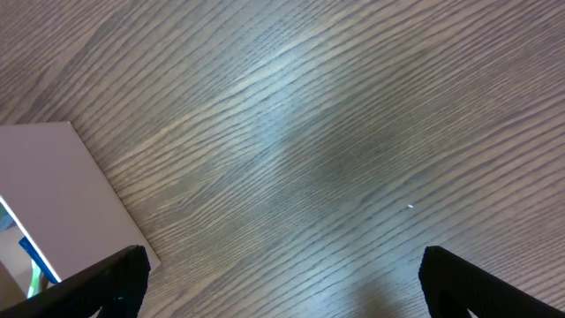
How far back from the lens is point [403, 152]?
A. 12.6cm
B. 27.6cm
C. 2.6cm
D. 5.7cm
Answer: B.
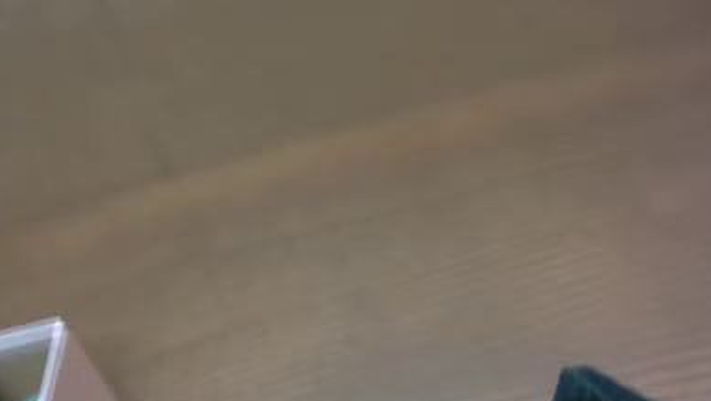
How far back from the lens is point [700, 178]?
A. 53.1cm
B. 28.1cm
Answer: A.
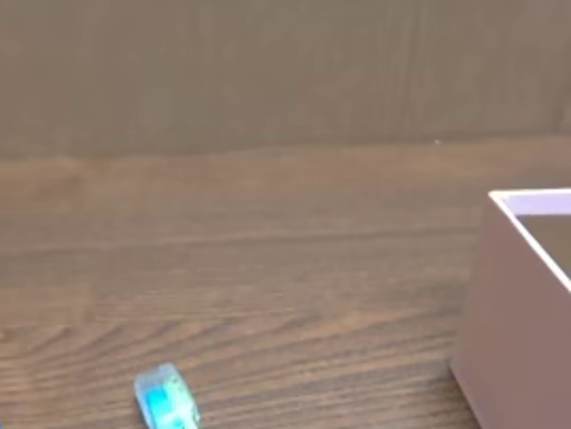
How far back from the lens is point [32, 187]?
A. 26.6cm
B. 108.9cm
C. 53.8cm
D. 220.4cm
Answer: C.
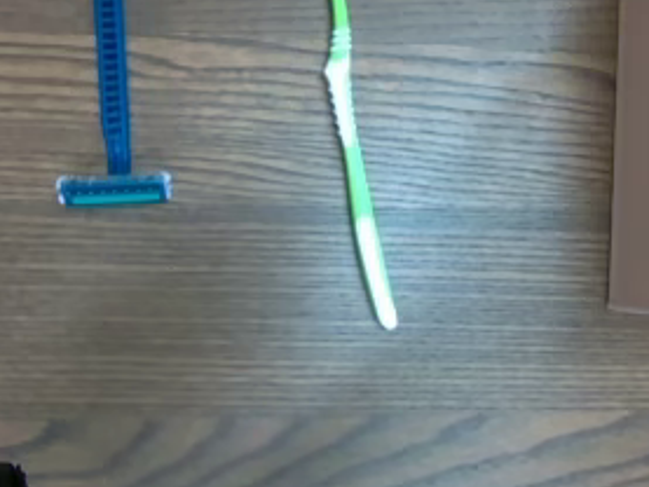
How far back from the lens is point [17, 183]?
A. 32.7cm
B. 21.1cm
C. 50.5cm
D. 78.1cm
Answer: A.
